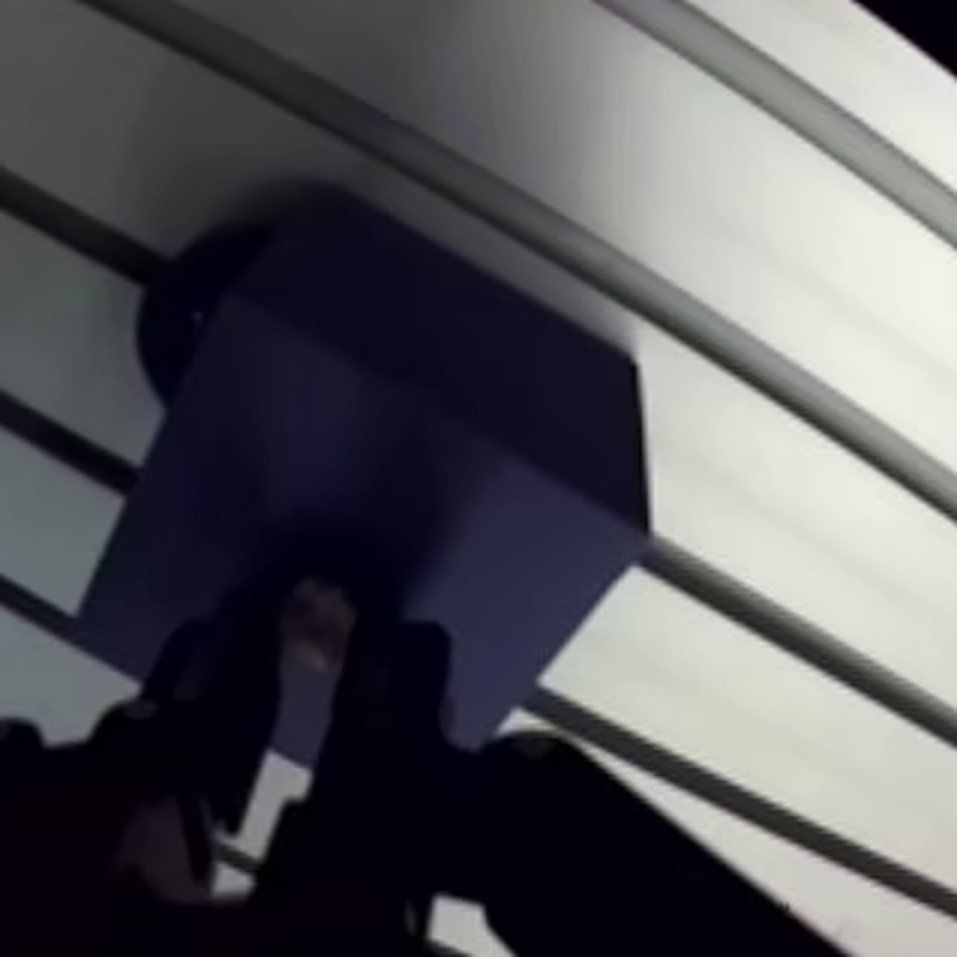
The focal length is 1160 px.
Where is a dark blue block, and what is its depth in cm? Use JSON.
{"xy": [397, 430], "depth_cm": 16.7}
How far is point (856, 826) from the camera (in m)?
0.298
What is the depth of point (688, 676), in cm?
27.7
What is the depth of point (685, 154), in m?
0.217
